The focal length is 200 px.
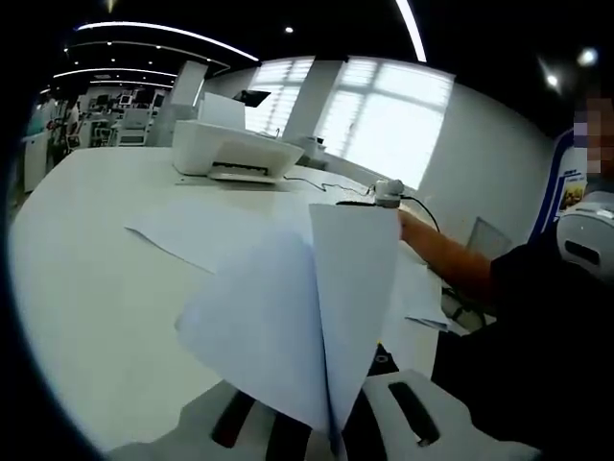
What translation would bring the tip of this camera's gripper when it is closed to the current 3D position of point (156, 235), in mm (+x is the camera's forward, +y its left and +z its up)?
(81, 217, 43)

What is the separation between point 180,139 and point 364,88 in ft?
9.359

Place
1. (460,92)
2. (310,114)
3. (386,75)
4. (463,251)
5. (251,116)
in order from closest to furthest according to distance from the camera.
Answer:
(463,251)
(460,92)
(386,75)
(310,114)
(251,116)

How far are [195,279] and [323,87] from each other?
340.7 cm

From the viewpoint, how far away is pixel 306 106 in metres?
2.871

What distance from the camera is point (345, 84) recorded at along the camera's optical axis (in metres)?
2.504

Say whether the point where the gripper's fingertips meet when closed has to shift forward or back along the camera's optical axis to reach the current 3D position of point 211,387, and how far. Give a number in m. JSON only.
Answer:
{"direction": "back", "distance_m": 0.033}

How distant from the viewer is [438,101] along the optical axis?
1.883m

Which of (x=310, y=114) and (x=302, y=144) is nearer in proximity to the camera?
(x=302, y=144)

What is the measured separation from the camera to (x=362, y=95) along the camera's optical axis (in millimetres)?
2412

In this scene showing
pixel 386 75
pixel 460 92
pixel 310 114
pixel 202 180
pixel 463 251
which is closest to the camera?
pixel 463 251

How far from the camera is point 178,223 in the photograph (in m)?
0.253

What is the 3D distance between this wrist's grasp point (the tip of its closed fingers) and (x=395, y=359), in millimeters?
127

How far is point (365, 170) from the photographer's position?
2578 mm

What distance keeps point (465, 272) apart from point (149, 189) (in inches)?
28.34

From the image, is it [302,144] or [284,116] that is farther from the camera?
[284,116]

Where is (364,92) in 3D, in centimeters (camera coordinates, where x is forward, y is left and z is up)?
(239.1, -62.5, 199.0)

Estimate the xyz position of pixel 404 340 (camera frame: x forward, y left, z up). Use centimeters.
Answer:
(20.2, -10.0, -13.2)

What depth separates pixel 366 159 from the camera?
8.364 ft

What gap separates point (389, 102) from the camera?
2.241 m

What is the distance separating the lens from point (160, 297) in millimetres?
136

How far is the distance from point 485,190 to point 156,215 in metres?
2.713

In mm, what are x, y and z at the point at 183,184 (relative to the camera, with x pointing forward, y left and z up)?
(390, 325, 107)

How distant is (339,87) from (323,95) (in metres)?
0.278

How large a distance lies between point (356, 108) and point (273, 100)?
175.0cm

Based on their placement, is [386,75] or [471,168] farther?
[386,75]

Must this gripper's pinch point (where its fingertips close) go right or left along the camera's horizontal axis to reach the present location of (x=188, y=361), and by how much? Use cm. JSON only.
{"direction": "left", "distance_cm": 9.5}
